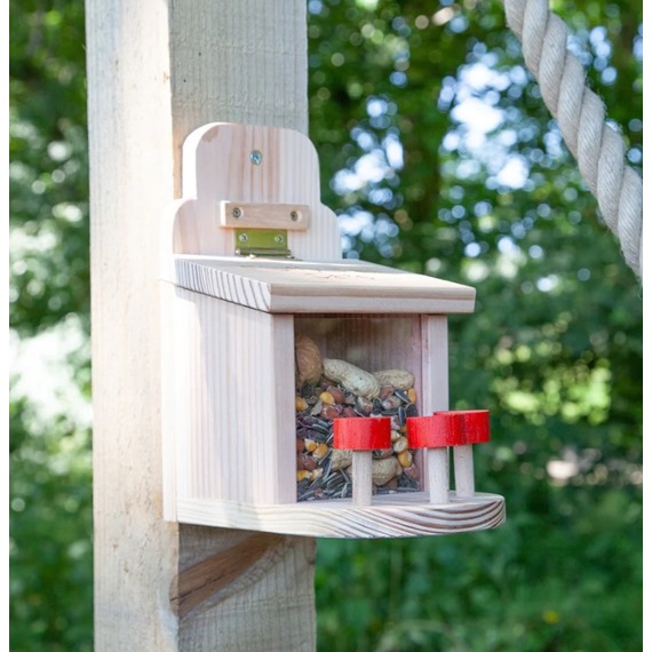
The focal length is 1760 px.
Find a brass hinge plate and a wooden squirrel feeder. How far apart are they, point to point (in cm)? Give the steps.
Brass hinge plate: pixel (262, 243), depth ≈ 127.2 cm
Wooden squirrel feeder: pixel (299, 360), depth ≈ 120.6 cm
Offset in the image plane ≈ 8.8 cm
Depth offset = 127.2 − 120.6 = 6.6 cm
Total distance = √(offset in the image plane² + depth offset²) = √(8.8² + 6.6²) = 11.0 cm
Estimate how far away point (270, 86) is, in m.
1.274
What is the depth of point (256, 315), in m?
1.180
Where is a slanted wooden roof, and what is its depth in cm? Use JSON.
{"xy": [320, 285], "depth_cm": 117.1}
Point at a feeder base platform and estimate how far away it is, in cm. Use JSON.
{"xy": [354, 517], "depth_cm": 111.4}
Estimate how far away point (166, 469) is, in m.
1.229
